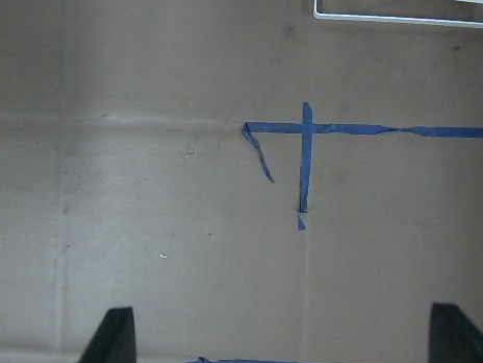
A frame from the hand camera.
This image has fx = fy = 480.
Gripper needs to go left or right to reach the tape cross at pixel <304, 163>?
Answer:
right
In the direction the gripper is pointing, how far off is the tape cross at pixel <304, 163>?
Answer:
32.8 cm
